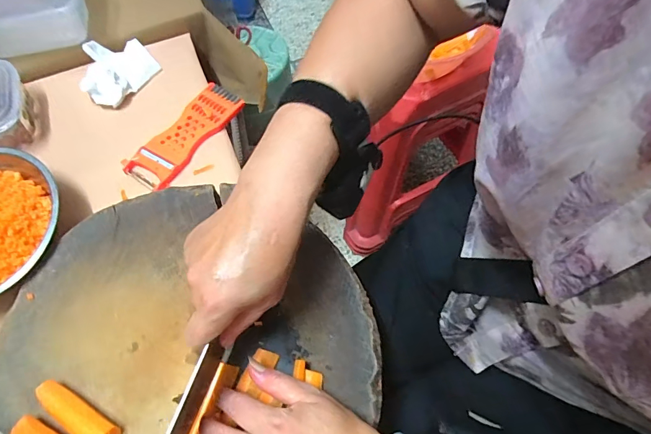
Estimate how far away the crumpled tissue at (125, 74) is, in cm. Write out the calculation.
Endpoints: (86, 70), (160, 70)
Physical size ≈ 10.0 cm
Apparent size = 160 - 86 = 74 px
Focal length ≈ 400 px
Distance from the camera = focal length × physical size / apparent size = 400 × 10.0 / 74 = 54.1 cm
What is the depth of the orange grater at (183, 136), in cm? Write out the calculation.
Endpoints: (139, 182), (232, 94)
Physical size ≈ 16.3 cm
Apparent size = √((232 - 139)² + (182 - 94)²) = 128 px
Distance from the camera = focal length × physical size / apparent size = 400 × 16.3 / 128 = 50.9 cm
